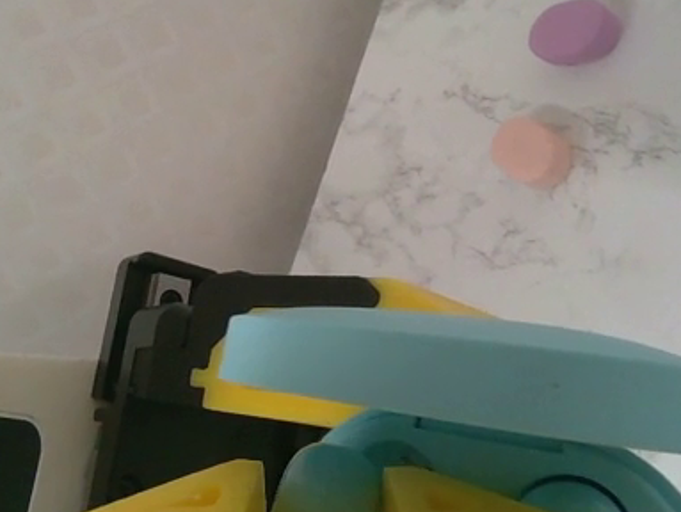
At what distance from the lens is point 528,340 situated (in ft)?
0.237

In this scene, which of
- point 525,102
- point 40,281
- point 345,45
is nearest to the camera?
point 525,102

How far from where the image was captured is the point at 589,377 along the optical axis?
67mm

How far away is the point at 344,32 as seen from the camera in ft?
2.514

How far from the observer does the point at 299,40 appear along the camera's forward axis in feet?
2.427

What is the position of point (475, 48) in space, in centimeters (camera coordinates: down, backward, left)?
(-17.3, -58.0, -11.2)

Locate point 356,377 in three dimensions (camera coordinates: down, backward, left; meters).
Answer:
(0.012, -0.070, -0.002)

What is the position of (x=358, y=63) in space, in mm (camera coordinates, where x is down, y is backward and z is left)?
(-219, -788, -20)

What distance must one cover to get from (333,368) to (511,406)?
0.018 meters

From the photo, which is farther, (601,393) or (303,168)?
(303,168)

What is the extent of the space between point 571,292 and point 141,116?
430 mm

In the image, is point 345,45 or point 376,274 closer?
point 376,274

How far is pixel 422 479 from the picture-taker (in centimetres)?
8.5

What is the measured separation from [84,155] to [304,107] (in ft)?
0.797

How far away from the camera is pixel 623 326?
42.4 cm

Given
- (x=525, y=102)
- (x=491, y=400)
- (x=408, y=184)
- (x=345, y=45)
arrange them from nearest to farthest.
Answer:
(x=491, y=400) → (x=525, y=102) → (x=408, y=184) → (x=345, y=45)

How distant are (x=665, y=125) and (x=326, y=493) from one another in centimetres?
41.0

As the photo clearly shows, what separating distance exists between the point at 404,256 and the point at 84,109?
322mm

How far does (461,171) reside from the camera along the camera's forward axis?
1.846 ft

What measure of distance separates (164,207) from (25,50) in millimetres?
195

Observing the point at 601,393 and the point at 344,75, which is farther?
the point at 344,75

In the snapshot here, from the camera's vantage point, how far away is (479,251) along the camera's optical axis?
1.736 ft

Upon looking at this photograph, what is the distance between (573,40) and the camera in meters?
0.465
